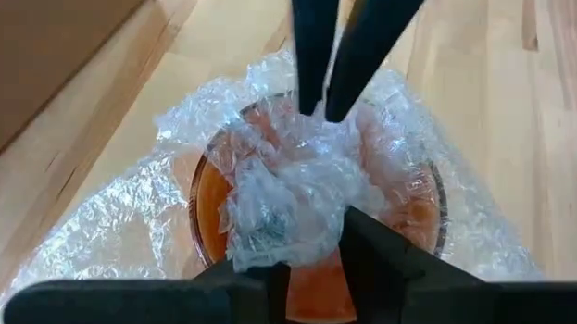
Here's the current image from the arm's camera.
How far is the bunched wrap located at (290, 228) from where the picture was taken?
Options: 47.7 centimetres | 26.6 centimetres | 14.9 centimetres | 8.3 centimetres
8.3 centimetres
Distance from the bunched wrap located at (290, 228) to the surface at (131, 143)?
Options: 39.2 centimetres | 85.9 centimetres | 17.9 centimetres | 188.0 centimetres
17.9 centimetres
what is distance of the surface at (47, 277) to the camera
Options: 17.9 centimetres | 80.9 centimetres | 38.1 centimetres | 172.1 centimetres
17.9 centimetres
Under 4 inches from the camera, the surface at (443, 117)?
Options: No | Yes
No
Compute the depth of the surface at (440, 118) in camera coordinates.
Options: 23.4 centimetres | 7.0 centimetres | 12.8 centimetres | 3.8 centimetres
23.4 centimetres
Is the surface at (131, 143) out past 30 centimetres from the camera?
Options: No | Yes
No
